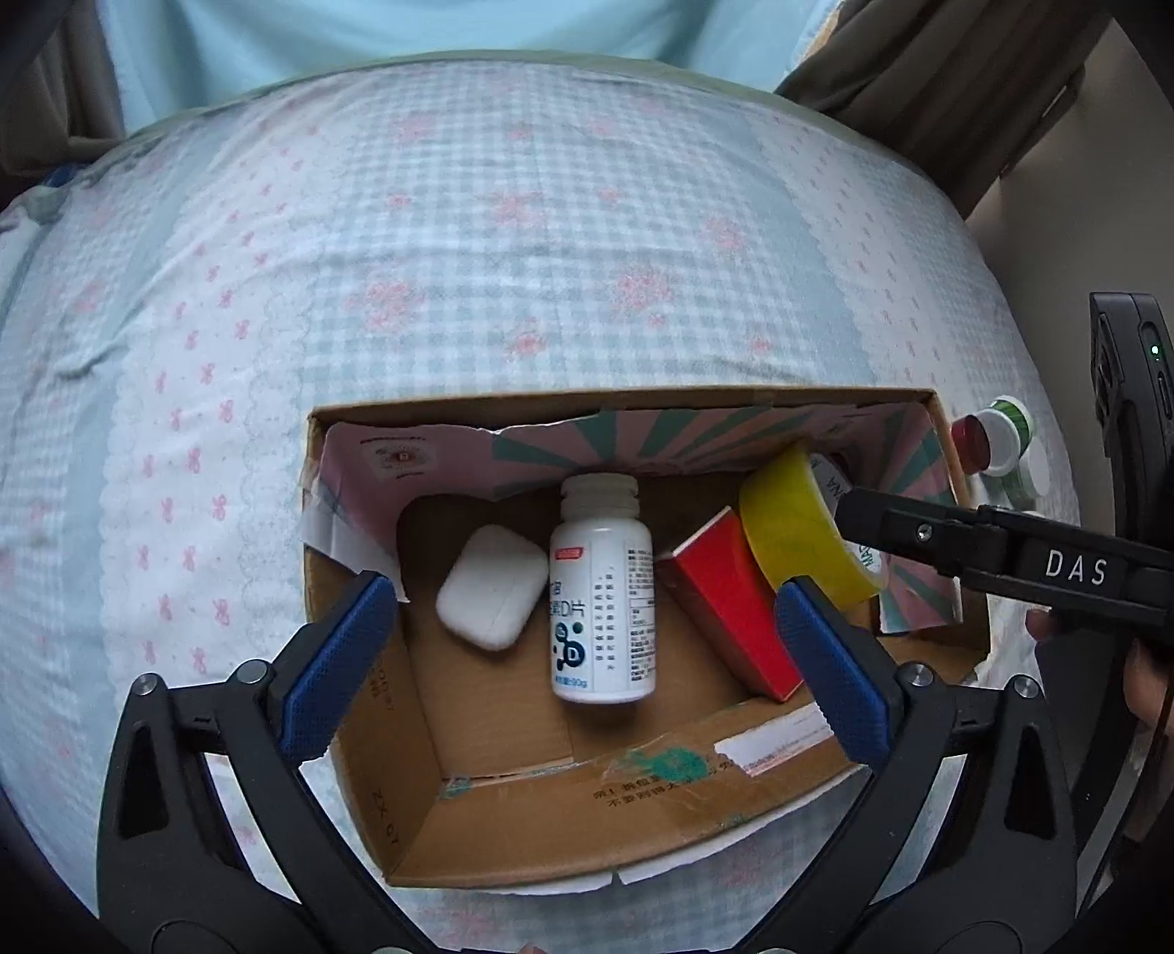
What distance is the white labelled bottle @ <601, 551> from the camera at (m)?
Somewhere near 0.187 m.
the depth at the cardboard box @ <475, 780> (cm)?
I'd estimate 17.1 cm.
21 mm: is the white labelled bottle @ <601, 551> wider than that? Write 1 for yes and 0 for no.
1
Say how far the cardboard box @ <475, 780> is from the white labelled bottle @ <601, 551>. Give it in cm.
approx 13.3 cm
